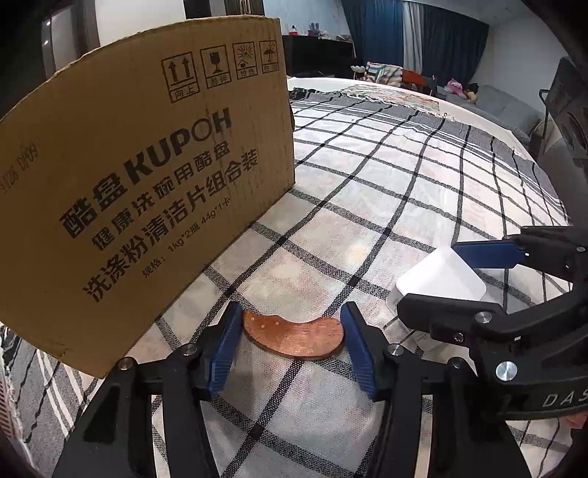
[request] From this vantage point, how far off is the cardboard box at pixel (147, 177)?
[reply] Approx. 8.7 cm
[request] In this picture, how far from the camera is the checked cloth at pixel (386, 191)?
[reply] Approx. 19.3 cm
[request] Is the copper-coloured curved plate at pixel (294, 336) or is the point at (152, 142) the farther one from the camera?
[reply] The copper-coloured curved plate at pixel (294, 336)
